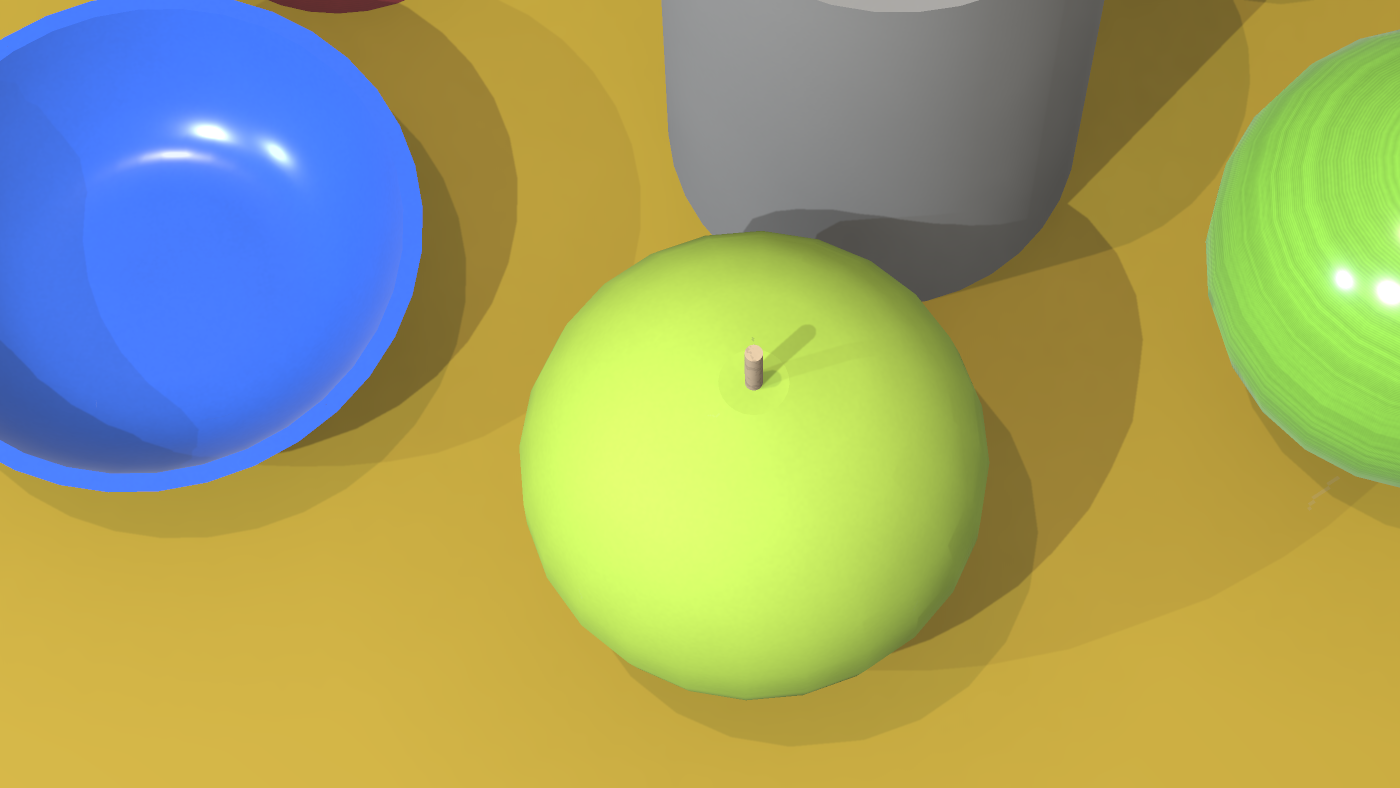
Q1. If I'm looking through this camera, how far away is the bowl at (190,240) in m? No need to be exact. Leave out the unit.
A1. 0.54

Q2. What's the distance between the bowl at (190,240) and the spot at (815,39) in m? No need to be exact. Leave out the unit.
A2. 0.13

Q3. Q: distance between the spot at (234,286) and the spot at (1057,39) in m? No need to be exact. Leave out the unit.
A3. 0.14

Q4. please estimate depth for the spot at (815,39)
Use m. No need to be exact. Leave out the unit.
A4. 0.46

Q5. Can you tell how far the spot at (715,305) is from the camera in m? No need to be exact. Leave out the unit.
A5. 0.47

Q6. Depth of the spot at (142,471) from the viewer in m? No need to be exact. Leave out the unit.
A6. 0.51

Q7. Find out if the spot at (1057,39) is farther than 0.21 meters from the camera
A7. yep

